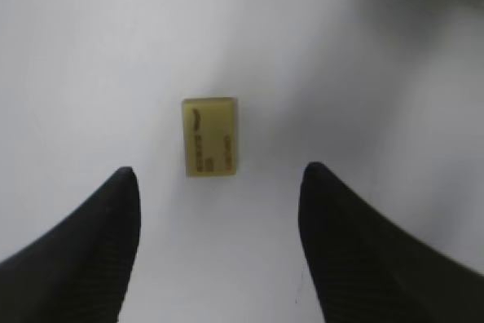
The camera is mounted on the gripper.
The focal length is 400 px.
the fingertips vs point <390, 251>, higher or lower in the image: higher
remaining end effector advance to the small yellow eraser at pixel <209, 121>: 4.2 centimetres
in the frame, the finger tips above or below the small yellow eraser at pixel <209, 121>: below
